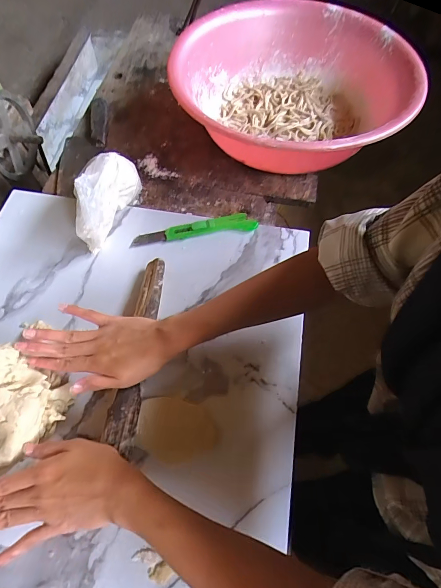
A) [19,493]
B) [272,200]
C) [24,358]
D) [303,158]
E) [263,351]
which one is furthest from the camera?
[272,200]

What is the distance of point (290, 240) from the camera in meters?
0.53

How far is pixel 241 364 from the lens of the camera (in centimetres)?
44.4

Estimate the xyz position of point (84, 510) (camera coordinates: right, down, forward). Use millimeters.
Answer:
(-126, 203, 323)

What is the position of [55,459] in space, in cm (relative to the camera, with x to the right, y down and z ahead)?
(-16.1, 16.2, 33.6)

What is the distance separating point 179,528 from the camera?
28.8 centimetres

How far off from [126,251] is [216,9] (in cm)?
48.2

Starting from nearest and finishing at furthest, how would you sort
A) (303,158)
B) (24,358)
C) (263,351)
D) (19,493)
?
1. (19,493)
2. (24,358)
3. (263,351)
4. (303,158)

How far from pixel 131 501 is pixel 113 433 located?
0.264ft

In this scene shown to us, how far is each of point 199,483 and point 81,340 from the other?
0.689 ft

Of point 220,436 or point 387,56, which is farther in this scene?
point 387,56

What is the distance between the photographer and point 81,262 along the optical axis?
0.51 meters

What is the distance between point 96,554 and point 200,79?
72.6 cm

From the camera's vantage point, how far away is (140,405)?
0.41m

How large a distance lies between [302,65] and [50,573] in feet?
2.98

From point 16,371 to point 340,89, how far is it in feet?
2.41

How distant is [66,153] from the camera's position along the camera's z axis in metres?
0.61

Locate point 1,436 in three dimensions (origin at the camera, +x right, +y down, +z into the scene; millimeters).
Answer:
(-225, 147, 355)

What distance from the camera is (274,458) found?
399 mm

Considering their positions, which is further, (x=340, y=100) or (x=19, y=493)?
(x=340, y=100)

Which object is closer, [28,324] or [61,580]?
[61,580]

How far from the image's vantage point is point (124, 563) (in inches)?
13.93

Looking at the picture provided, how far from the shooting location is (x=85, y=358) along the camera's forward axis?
1.282 ft
